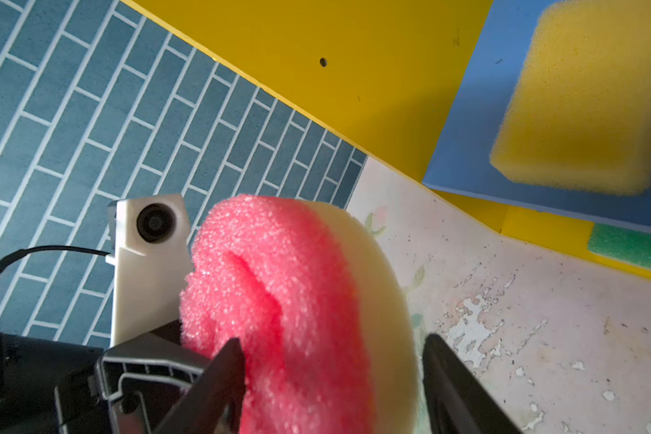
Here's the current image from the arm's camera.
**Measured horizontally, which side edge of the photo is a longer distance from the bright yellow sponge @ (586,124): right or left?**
Left

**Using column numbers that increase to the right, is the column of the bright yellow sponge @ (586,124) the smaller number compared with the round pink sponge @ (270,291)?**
No

